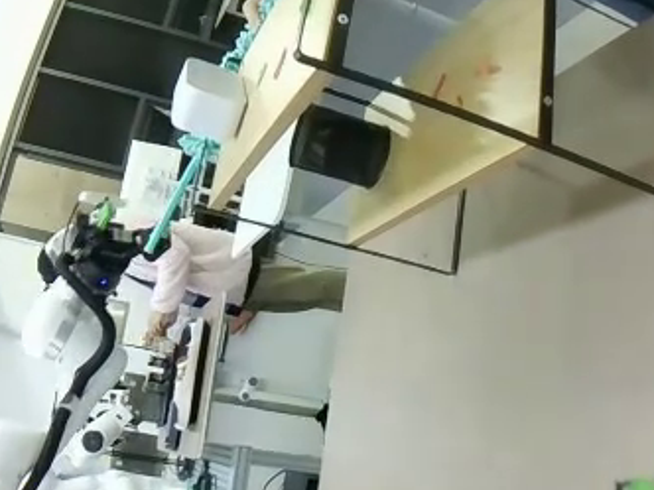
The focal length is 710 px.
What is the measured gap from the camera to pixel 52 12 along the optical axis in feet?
18.117

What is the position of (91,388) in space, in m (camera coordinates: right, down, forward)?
(-0.391, 0.230, 1.109)

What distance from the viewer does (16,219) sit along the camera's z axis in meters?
5.595

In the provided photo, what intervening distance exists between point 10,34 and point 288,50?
567.5 centimetres

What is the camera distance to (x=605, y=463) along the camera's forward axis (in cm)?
58.0

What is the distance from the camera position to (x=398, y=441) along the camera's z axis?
97.4 cm

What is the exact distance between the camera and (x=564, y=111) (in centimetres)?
77.6

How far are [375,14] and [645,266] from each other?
7.124 feet

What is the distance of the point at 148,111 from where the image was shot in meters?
6.020

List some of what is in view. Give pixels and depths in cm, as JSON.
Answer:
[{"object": "shelf", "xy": [459, 54], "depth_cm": 69.9}]

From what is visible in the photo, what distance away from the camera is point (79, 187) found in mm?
5810

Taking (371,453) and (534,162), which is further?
(371,453)

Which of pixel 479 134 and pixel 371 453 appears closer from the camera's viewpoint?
pixel 479 134

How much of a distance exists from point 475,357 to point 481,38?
0.383 metres

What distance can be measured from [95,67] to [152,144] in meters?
0.998

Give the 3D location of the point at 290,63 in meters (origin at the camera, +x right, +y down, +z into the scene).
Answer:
(-0.032, -0.149, 0.570)

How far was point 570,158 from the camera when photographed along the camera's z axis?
53.6 cm

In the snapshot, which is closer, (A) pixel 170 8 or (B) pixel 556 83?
(B) pixel 556 83
